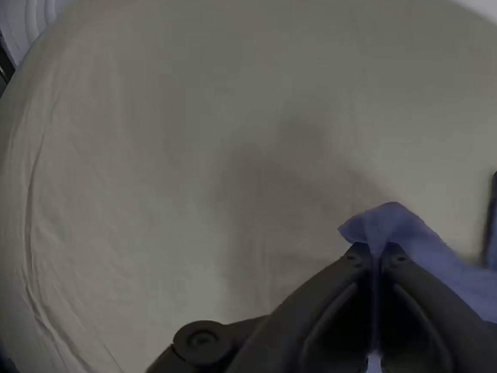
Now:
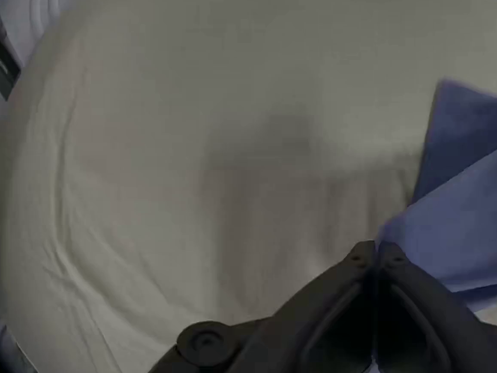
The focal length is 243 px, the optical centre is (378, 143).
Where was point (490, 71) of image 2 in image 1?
out of view
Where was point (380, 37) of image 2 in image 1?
[364, 89]
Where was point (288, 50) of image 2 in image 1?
[249, 104]
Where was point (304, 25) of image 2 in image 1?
[275, 69]
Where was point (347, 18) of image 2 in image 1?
[330, 61]
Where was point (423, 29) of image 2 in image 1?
[422, 77]
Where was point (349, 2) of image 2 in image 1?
[337, 39]
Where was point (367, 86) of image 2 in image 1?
[335, 160]
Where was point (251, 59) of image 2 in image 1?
[206, 114]
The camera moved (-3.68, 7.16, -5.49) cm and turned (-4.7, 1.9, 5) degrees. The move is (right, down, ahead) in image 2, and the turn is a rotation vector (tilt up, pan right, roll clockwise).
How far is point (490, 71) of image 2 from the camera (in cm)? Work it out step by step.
Match in image 1: out of view, so can't triangulate
Depth by eye ~ 41.0 cm
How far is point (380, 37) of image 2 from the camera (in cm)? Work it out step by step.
Match in image 1: (364, 89)
Lens distortion: too large to triangulate
Depth by eye ~ 35.2 cm
